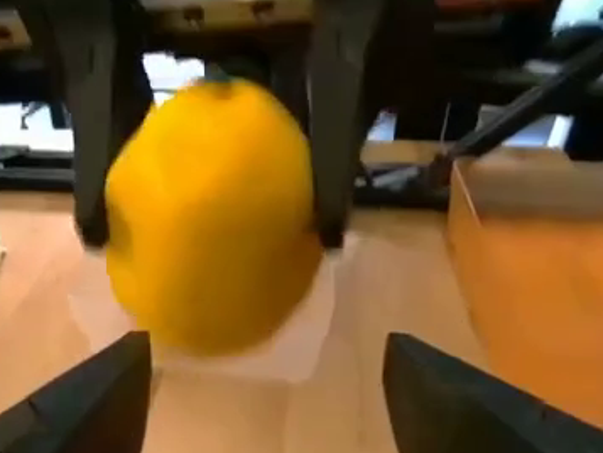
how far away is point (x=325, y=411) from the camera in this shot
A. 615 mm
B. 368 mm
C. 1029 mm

B.

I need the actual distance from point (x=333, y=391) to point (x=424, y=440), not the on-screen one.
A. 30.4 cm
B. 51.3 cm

A.

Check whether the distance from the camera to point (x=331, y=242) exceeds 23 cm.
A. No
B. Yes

A.

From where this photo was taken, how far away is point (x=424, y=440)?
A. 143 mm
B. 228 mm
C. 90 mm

C.

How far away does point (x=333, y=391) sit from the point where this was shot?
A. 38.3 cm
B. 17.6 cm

A.

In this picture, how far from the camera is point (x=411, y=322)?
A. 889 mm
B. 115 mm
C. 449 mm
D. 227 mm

C.

